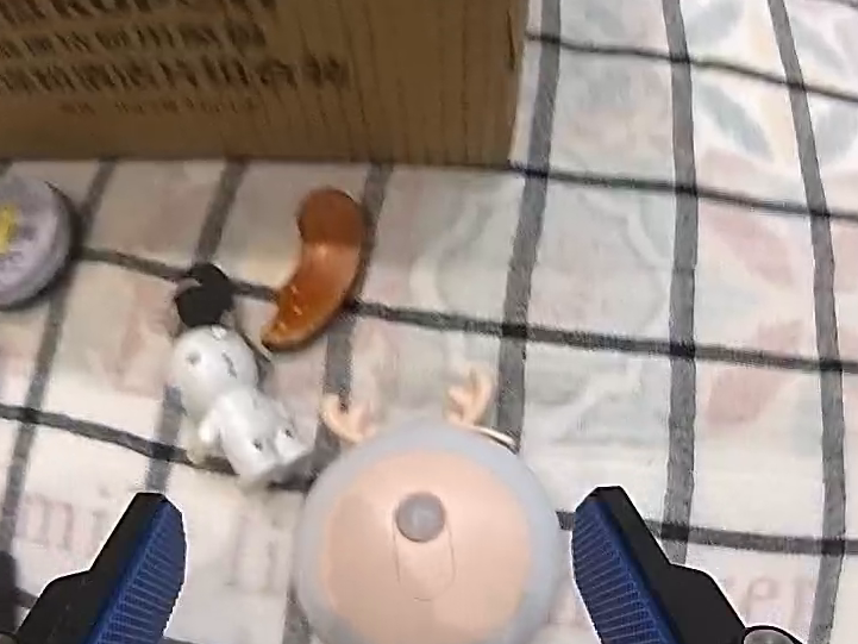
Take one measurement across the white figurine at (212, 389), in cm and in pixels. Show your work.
Actual size ≈ 5.0 cm
Opposite edges: (178, 336), (272, 482)
Apparent size = √((272 − 178)² + (482 − 336)²) = 174 px
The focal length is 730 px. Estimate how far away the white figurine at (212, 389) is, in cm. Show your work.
Depth = focal length × actual size ÷ apparent size = 730 × 5.0 ÷ 174 = 21.0 cm
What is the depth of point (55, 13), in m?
0.179
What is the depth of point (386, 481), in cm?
18.1
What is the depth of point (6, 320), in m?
0.244
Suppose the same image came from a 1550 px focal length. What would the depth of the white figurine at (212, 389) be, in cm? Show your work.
Depth = focal length × actual size ÷ apparent size = 1550 × 5.0 ÷ 174 = 44.5 cm
